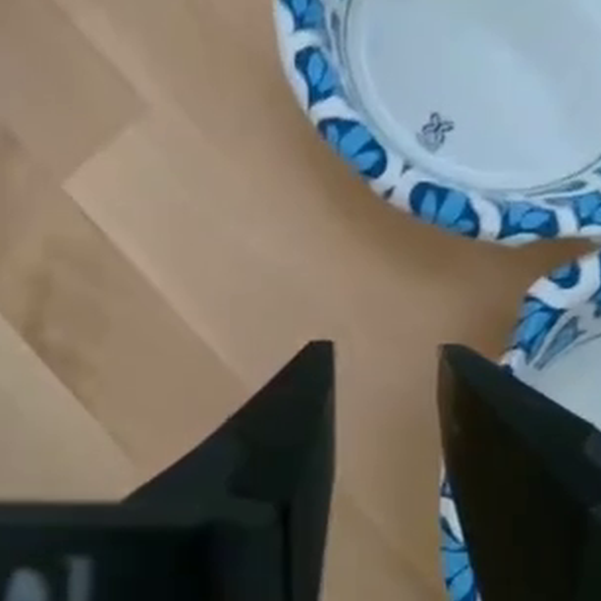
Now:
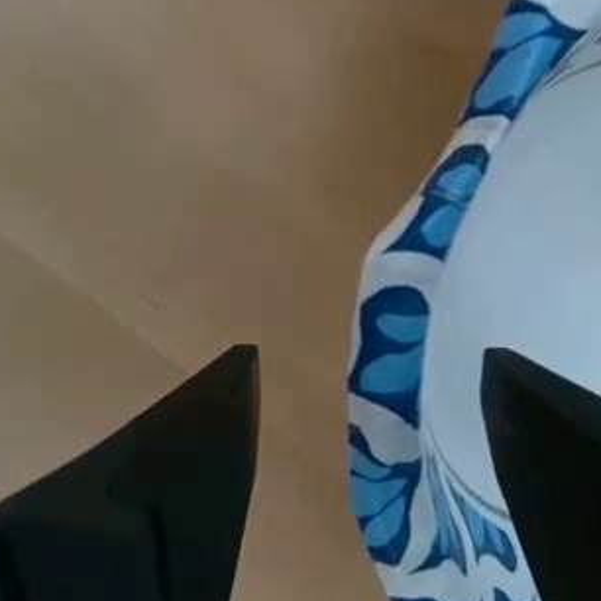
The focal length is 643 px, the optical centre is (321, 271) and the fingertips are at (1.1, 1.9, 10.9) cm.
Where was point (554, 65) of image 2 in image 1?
[550, 327]
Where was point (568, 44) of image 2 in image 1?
[556, 316]
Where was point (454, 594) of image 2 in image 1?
out of view
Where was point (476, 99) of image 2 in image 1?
[509, 342]
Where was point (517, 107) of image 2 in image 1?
[530, 346]
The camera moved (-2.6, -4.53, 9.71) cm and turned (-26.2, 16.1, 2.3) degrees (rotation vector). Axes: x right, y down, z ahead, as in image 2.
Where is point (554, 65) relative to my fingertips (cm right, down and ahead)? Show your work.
Same point in image 1: (550, 327)
Lens distortion: small
With the camera's turn undone = (550, 327) rotated by (26.2, -16.1, -2.3) degrees = (362, 19)
Shift in x = 362 - 554 = -192 px
Pixels from centre = 362 - 321 = 41 px
Depth = (focal length * move right - pixels from centre * move ahead) / shift = (643 * (-2.6) - 41 * 9.71) / (-192) = (-1671.8 - 398.11) / (-192) = -2069.91 / (-192) = 10.8 cm
Right of the camera = (x - centre x) * depth / focal length = (554 - 321) * 10.8 / 643 = 3.9 cm
Down from the camera = (y - centre y) * depth / focal length = (65 - 271) * 10.8 / 643 = -3.5 cm
Offset = (right, down, depth) - fingertips = (3.9, -3.5, 10.8) - (1.1, 1.9, 10.9) = (2.8, -5.4, -0.1) cm
If I closed now, would that point be between the fingertips? no
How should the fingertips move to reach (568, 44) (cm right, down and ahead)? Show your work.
Same point in image 1: (556, 316)
Lens distortion: small
With the camera's turn undone = (556, 316) rotated by (26.2, -16.1, -2.3) degrees = (369, 7)
Shift in x = 369 - 568 = -199 px
Pixels from centre = 369 - 321 = 48 px
Depth = (focal length * move right - pixels from centre * move ahead) / shift = (643 * (-2.6) - 48 * 9.71) / (-199) = (-1671.8 - 466.08) / (-199) = -2137.88 / (-199) = 10.7 cm
Right of the camera = (x - centre x) * depth / focal length = (568 - 321) * 10.7 / 643 = 4.1 cm
Down from the camera = (y - centre y) * depth / focal length = (44 - 271) * 10.7 / 643 = -3.8 cm
Offset = (right, down, depth) - fingertips = (4.1, -3.8, 10.7) - (1.1, 1.9, 10.9) = (3.0, -5.7, -0.2) cm
If I closed now, would that point be between the fingertips? no
